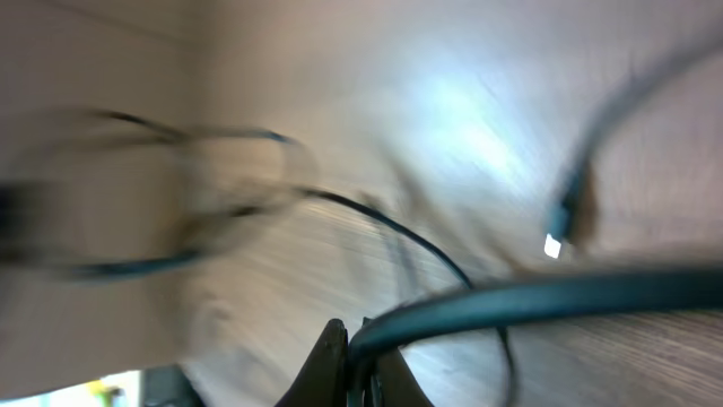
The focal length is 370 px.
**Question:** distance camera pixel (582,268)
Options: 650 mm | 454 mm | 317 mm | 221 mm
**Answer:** 221 mm

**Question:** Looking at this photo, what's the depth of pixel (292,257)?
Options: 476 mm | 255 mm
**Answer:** 476 mm

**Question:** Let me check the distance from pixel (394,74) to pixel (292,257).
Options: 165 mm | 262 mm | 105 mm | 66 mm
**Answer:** 262 mm

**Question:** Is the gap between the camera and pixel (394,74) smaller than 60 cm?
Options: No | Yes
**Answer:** Yes

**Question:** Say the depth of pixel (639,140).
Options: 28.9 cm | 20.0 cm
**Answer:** 20.0 cm

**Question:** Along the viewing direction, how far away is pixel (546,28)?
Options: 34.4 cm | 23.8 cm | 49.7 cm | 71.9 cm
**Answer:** 23.8 cm

